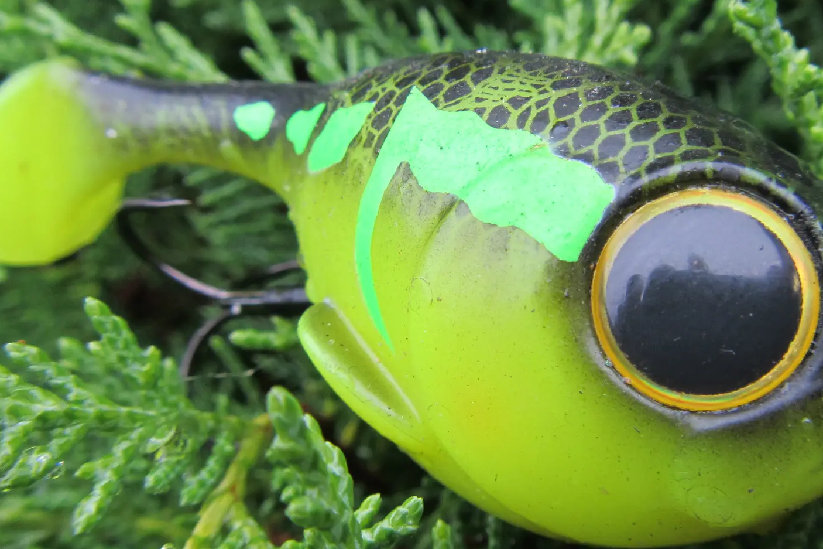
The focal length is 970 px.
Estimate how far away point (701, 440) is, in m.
0.069
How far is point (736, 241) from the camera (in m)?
0.067
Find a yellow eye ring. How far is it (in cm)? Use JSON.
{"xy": [735, 302], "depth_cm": 6.6}
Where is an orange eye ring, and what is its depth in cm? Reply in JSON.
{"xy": [802, 282], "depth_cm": 6.7}
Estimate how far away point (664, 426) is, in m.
0.069
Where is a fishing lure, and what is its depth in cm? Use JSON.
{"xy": [523, 275], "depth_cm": 7.0}
